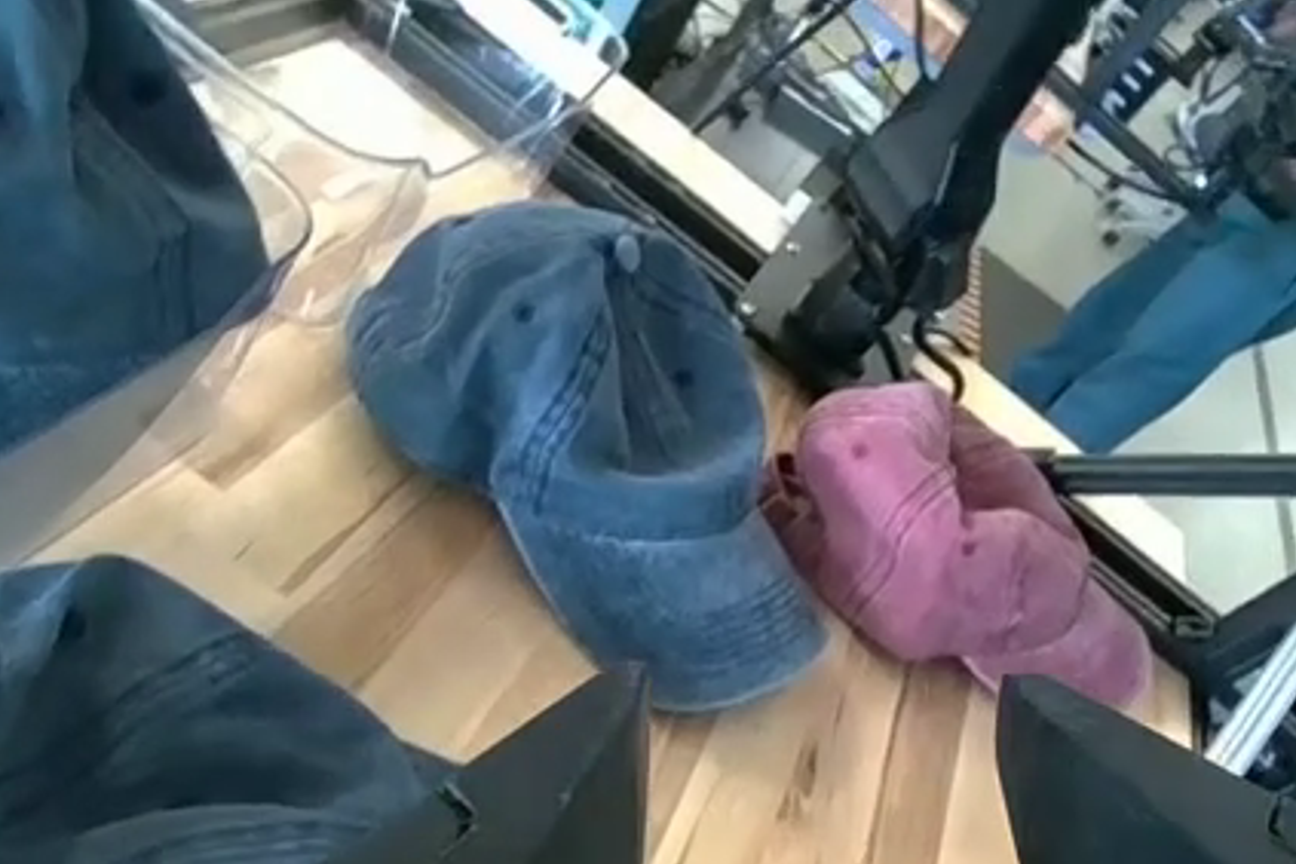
Checking the stitched brim at pixel (x=693, y=605) against the cloth at pixel (x=19, y=228), the farther from the camera turns out to be the stitched brim.
From one end to the other, the hat at pixel (x=549, y=369) is roughly 27 cm.
